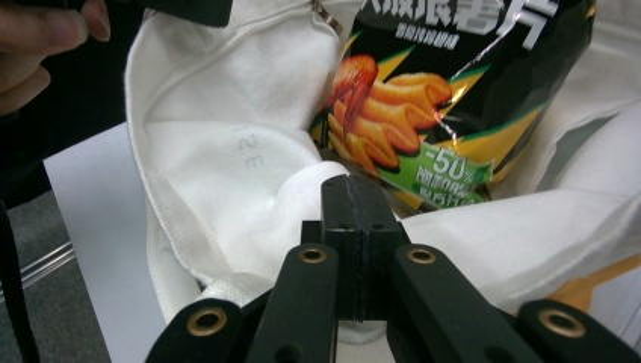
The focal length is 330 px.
Q: For this image, determine the depth of the chip bag at pixel 440,99. Reply in plain English.
A: The camera is 163 millimeters from the chip bag at pixel 440,99.
Q: Quick one: how much further out is point 383,303 than point 219,310? Reply in plain English.
A: Something like 22 millimeters.
